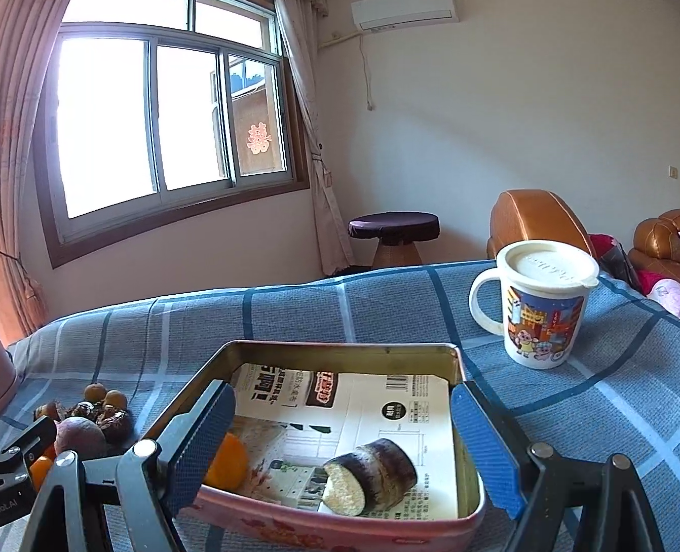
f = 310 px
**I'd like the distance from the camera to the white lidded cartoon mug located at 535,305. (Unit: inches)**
Close to 8.5 in.

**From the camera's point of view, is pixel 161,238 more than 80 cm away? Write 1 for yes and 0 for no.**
1

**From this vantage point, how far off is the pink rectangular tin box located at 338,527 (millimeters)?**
104 mm, roughly.

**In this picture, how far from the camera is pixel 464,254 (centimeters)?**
Looks like 232.8 cm.

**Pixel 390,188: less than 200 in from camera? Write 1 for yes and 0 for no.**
1

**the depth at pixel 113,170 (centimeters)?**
Looks like 105.3 cm.

